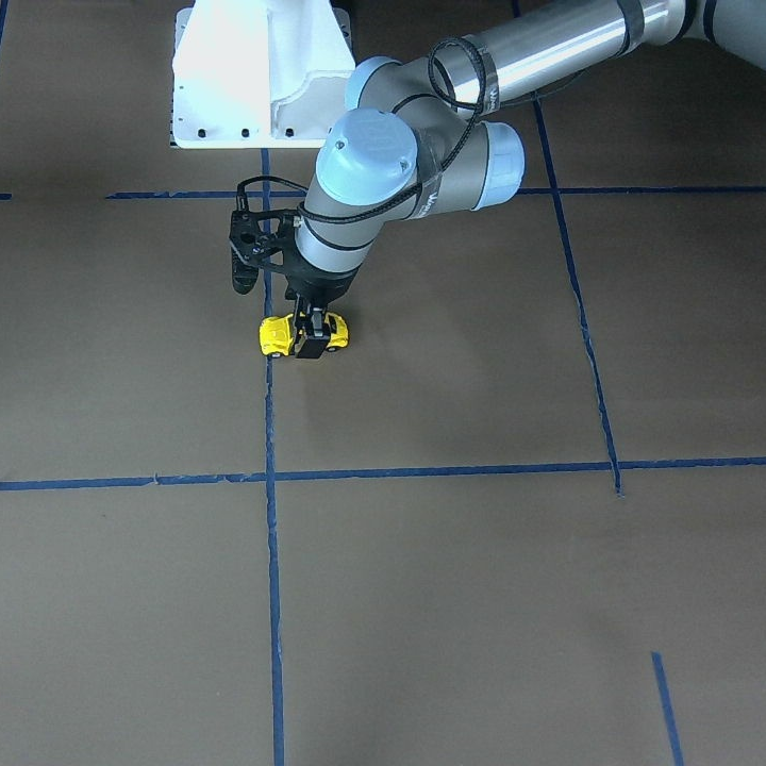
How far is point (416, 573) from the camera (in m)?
0.798
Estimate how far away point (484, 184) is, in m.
0.655
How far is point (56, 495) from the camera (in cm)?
81.6
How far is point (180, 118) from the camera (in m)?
1.023
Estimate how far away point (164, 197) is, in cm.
98.5
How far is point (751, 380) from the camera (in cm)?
91.9
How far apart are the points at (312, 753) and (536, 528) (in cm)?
33.6
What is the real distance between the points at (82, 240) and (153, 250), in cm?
9.3
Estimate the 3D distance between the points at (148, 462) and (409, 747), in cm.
40.8
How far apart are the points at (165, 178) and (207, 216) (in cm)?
9.3
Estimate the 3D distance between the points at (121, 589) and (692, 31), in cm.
85.5
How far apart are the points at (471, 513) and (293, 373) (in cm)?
26.4
